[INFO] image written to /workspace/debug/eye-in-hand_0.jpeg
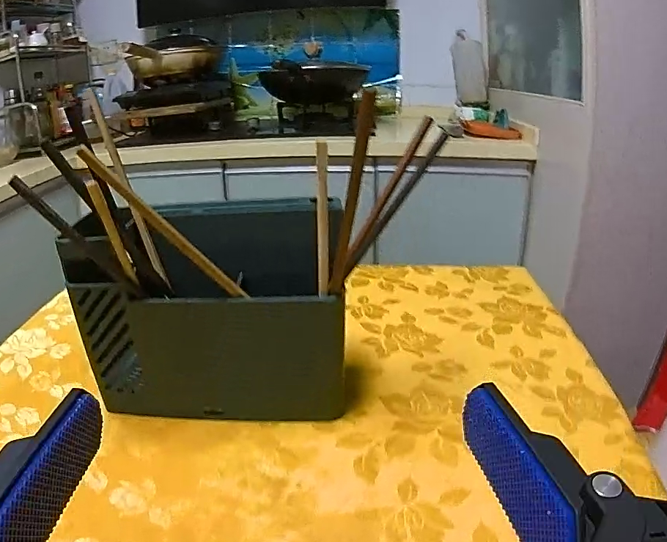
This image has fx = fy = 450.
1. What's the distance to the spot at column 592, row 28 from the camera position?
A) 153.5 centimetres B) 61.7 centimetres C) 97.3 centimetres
B)
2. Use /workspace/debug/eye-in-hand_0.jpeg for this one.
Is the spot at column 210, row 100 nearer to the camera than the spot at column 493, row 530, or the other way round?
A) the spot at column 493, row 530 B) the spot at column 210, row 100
A)
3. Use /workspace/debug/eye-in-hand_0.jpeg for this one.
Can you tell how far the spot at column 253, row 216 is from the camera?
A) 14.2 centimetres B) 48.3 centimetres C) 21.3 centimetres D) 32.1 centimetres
D)
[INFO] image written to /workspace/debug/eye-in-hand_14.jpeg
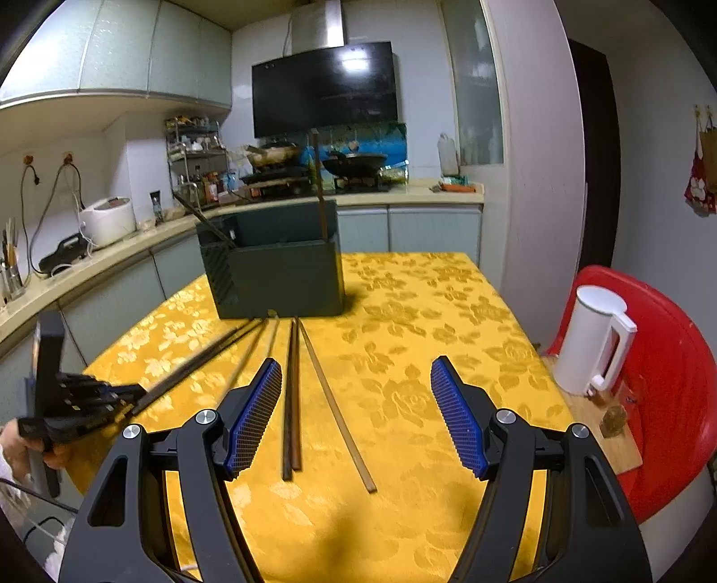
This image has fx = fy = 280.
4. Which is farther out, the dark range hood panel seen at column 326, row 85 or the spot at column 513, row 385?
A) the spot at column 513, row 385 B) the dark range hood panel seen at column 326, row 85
B)
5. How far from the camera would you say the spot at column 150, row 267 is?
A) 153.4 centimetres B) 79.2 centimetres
B)
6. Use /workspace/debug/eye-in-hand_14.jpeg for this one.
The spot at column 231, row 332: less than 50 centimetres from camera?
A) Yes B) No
A)
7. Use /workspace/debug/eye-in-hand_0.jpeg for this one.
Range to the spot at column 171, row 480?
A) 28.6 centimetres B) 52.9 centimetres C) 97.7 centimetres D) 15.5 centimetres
A)
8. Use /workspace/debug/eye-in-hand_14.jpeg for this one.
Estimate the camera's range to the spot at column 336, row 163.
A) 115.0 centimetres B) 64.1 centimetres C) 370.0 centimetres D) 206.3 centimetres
A)
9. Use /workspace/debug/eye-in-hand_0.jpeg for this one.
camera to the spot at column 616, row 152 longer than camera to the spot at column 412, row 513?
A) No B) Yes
B)
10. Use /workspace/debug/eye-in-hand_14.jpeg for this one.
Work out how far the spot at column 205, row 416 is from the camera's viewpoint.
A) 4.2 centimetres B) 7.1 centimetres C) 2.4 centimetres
B)
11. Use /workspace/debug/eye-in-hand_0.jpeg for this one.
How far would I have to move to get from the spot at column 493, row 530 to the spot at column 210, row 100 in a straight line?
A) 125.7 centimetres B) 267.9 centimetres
A)
